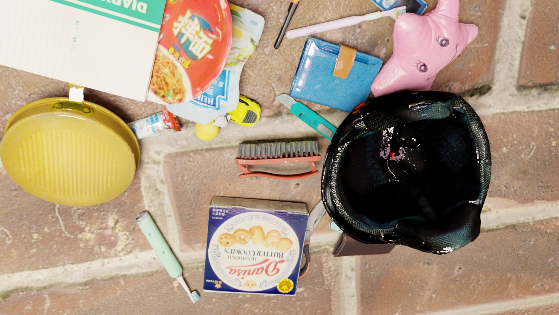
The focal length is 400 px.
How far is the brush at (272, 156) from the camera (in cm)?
69.5
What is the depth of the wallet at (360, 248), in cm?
79.0
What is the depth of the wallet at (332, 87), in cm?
66.8
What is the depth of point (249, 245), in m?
0.73
